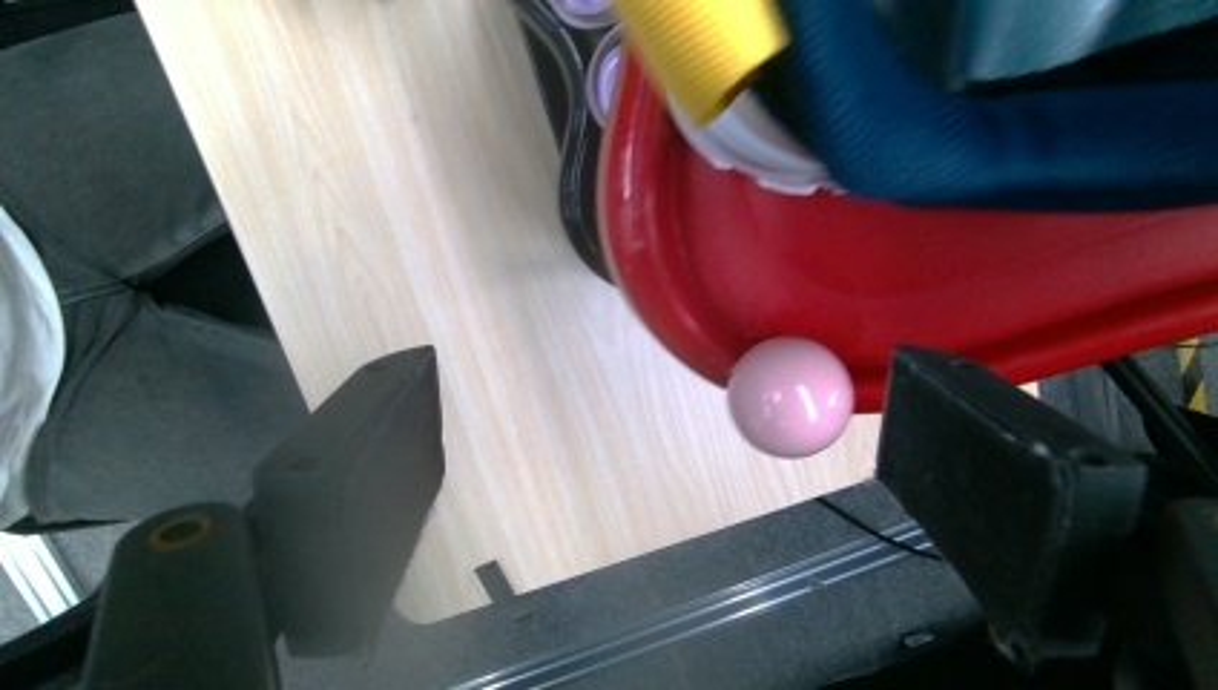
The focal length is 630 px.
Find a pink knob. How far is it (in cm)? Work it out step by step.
Pixel: (791, 398)
Endpoints: (746, 353), (834, 441)
Size in pixels = √((834 − 746)² + (441 − 353)²) = 124 px
Actual size ≈ 3.0 cm
Depth = focal length × actual size / size in pixels = 630 × 3.0 / 124 = 15.2 cm
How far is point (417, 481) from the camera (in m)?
0.091
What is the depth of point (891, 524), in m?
1.331
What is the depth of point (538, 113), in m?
0.454
